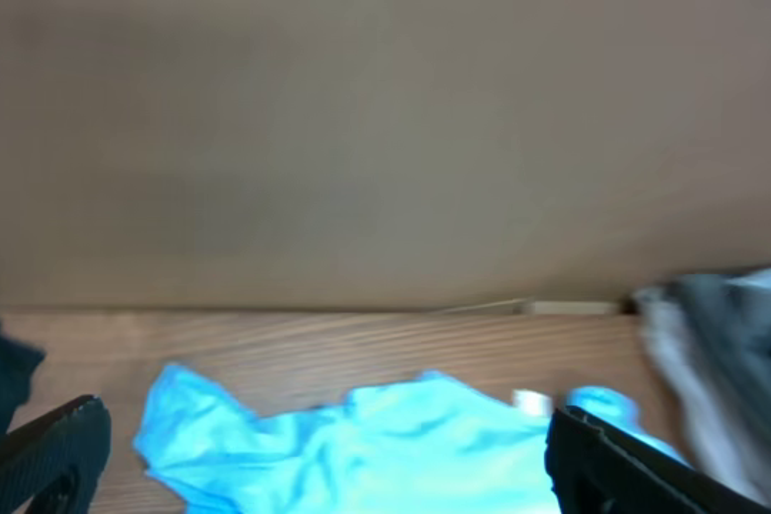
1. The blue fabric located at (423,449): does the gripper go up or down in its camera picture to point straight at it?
down
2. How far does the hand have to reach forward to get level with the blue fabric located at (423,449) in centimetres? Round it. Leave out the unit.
23
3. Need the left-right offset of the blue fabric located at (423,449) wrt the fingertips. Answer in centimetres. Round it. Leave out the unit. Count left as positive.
-8
